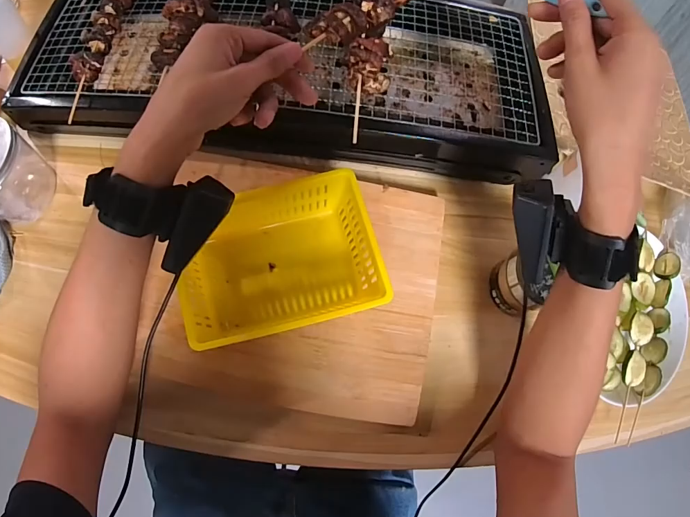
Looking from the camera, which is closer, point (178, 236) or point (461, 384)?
point (178, 236)

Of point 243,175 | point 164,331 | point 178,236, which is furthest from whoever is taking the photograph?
point 243,175

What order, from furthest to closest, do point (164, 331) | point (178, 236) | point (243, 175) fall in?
point (243, 175)
point (164, 331)
point (178, 236)

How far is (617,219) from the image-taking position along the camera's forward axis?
21.1 cm

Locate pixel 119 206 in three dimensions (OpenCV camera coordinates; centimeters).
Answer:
(-14.2, -3.1, 24.1)

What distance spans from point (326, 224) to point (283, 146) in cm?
9.9

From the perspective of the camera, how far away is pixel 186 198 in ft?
0.869

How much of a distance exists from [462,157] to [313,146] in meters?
0.160

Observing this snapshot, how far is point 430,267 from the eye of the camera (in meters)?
0.390

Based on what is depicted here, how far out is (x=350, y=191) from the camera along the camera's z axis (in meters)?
0.348

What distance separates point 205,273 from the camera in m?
0.360

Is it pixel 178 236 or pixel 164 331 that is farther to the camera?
pixel 164 331

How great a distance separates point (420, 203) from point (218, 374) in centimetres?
24.6

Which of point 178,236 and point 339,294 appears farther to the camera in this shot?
point 339,294

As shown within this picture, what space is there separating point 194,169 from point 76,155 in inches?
6.09

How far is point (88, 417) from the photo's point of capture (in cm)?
26.8

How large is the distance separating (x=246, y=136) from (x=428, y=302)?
0.242m

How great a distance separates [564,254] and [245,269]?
0.847ft

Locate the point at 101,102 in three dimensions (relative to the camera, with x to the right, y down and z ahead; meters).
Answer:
(-0.242, -0.152, 0.354)

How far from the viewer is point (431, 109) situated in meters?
0.443

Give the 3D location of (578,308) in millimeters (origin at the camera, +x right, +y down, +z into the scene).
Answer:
(154, 36, 250)

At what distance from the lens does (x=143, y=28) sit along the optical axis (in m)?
0.437

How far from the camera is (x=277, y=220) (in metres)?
0.373
